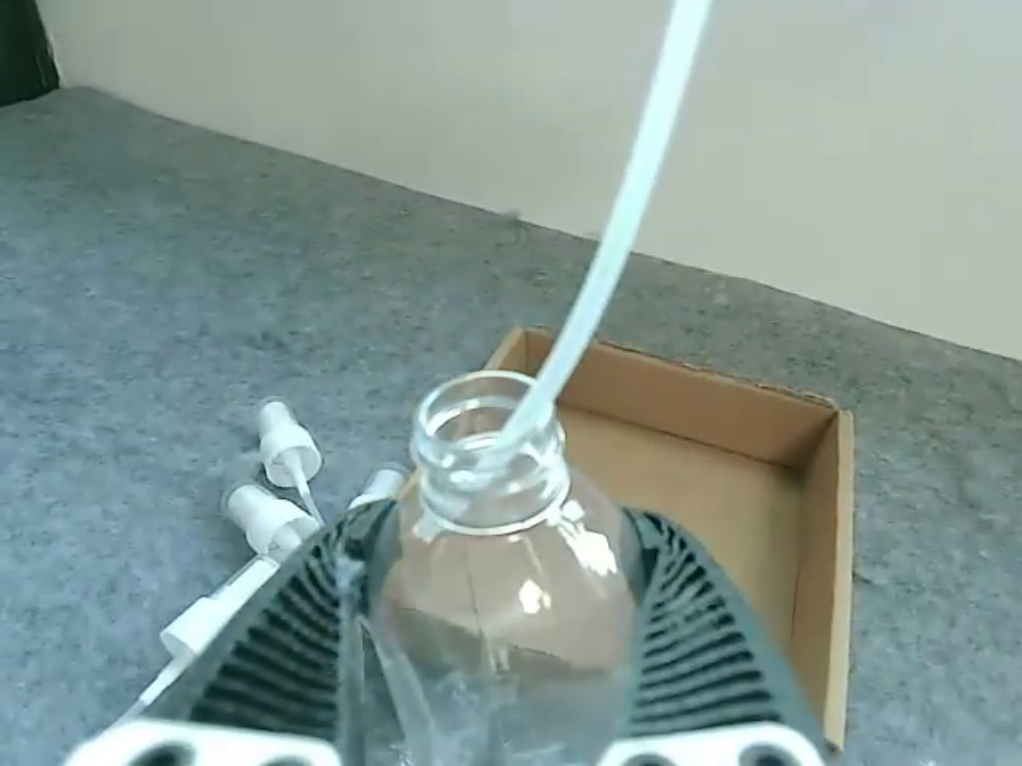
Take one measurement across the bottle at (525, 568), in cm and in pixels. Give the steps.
True size ~ 3.9 cm
Edges: (369, 568), (639, 568)
Size in pixels = 639 - 369 = 270 px
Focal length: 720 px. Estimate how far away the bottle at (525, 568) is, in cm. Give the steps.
Depth = focal length * true size / size in pixels = 720 * 3.9 / 270 = 10.4 cm
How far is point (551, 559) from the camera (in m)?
0.098
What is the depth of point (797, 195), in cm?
42.2
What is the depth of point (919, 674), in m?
0.261
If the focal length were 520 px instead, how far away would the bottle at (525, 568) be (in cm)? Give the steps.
Depth = focal length * true size / size in pixels = 520 * 3.9 / 270 = 7.5 cm
